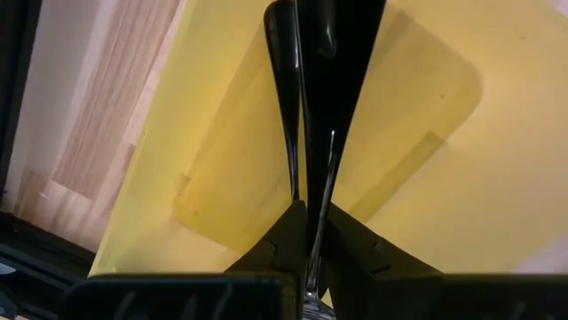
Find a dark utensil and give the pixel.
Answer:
(281, 80)

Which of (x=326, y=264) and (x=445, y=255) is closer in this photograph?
(x=326, y=264)

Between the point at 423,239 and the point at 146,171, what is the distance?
0.175m

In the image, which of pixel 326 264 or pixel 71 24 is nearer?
pixel 326 264

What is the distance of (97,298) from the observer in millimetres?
35

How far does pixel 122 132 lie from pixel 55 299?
15.2cm

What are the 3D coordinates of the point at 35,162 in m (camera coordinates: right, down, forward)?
(-0.150, 0.000, 0.171)

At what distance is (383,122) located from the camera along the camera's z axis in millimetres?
145

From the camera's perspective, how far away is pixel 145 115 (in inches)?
5.97

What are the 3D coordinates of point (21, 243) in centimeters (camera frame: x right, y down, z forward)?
(-17.3, 5.2, 18.6)

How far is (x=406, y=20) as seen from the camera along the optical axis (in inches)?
4.84

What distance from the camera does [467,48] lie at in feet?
0.416

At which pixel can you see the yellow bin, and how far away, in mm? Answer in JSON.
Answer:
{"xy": [426, 178], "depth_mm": 159}

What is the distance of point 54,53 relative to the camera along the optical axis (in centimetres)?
13.9

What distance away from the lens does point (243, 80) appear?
14.0cm

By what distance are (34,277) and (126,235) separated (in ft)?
0.231

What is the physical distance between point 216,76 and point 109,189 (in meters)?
0.103

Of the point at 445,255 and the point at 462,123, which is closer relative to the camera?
the point at 462,123

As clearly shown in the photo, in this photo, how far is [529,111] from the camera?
13.8cm
